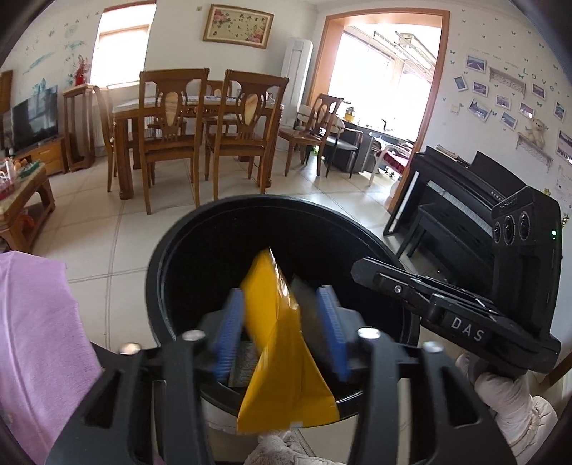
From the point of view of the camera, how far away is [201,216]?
24.9cm

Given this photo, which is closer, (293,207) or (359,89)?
(293,207)

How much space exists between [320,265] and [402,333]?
174mm

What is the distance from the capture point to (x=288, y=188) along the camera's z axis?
2.25 m

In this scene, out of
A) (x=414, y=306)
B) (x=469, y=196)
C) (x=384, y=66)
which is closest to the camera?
(x=414, y=306)

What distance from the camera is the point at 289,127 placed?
9.060 feet

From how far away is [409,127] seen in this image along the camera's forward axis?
3.47m

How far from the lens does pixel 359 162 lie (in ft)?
10.16

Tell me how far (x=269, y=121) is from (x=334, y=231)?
150.2cm

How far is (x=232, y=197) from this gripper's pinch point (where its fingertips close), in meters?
0.20

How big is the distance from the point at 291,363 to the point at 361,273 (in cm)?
8.3

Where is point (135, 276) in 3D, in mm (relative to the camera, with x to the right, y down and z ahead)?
(-793, 201, 999)

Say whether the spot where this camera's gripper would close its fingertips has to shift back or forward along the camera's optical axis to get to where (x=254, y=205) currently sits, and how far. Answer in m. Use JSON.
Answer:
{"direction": "forward", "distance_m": 0.176}

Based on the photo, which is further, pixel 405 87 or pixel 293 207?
pixel 405 87

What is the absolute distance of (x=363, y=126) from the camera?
2777 millimetres

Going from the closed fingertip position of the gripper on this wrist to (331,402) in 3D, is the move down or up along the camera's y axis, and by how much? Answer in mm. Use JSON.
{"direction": "down", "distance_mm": 52}

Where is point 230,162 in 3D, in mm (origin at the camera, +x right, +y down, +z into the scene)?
(-603, -911, 2462)

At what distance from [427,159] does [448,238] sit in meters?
0.67

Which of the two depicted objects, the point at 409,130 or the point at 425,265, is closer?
the point at 425,265

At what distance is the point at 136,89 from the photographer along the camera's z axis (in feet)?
6.77

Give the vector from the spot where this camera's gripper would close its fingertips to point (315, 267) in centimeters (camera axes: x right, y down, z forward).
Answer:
(5.4, 0.9, 21.1)

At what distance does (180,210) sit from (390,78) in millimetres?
4808

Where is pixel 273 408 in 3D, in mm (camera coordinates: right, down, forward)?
(-4, 84, 86)

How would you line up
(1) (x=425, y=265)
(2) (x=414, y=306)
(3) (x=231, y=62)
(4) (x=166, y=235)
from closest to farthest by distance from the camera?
(2) (x=414, y=306) < (4) (x=166, y=235) < (1) (x=425, y=265) < (3) (x=231, y=62)

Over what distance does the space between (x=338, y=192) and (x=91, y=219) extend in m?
2.49

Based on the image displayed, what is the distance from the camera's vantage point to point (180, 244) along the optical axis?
0.22 meters

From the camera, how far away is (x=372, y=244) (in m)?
0.28
